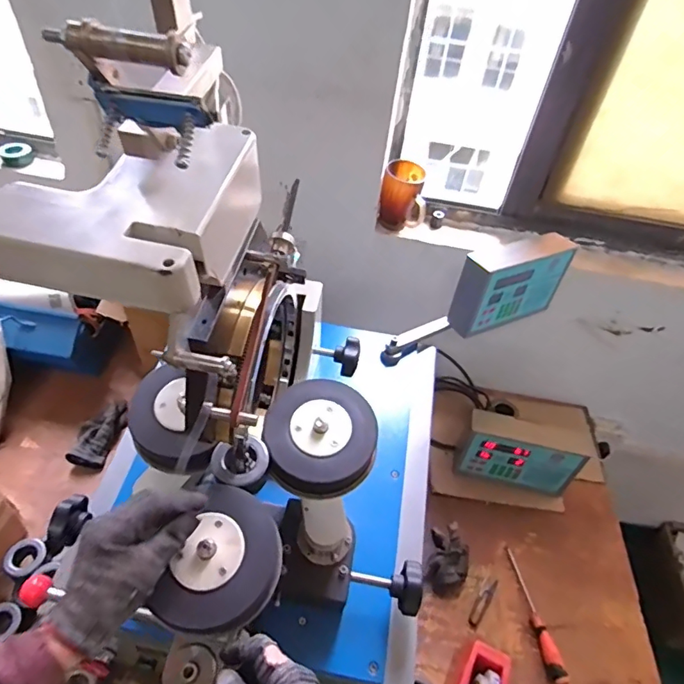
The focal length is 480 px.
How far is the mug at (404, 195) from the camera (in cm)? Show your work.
Opposite edges: (404, 159), (398, 231)
Actual span ≈ 14.3 cm
Span in pixels = sqrt((404 - 398)^2 + (231 - 159)^2) = 72 px
Depth = focal length * actual span / span in pixels = 480 * 14.3 / 72 = 95.3 cm
